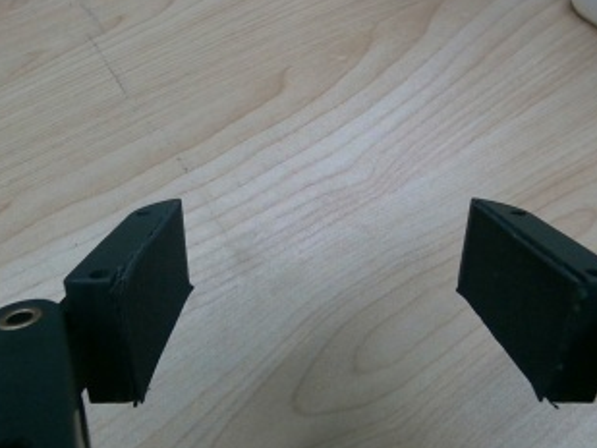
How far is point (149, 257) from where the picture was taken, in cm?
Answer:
Roughly 8.2 centimeters.
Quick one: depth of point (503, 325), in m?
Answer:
Roughly 0.089 meters.
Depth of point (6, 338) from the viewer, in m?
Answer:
Roughly 0.061 meters.
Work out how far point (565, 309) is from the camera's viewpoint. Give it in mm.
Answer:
Roughly 72 millimeters.
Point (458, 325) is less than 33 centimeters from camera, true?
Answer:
Yes.
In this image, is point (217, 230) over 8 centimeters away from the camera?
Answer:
Yes.
